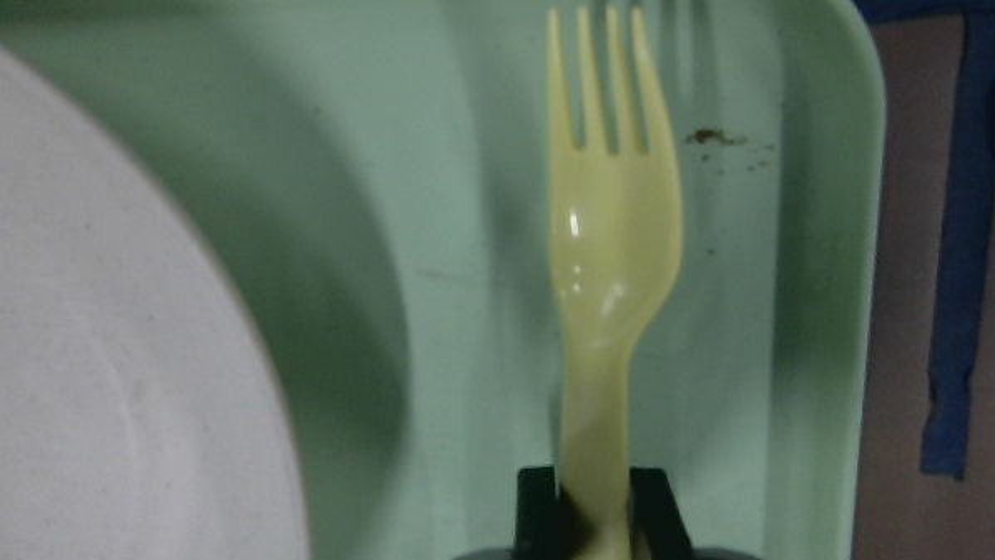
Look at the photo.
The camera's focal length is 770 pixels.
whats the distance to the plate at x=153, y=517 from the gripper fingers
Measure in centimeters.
9.2cm
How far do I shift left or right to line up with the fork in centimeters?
right 0.3cm
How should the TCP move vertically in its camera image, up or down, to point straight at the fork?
up
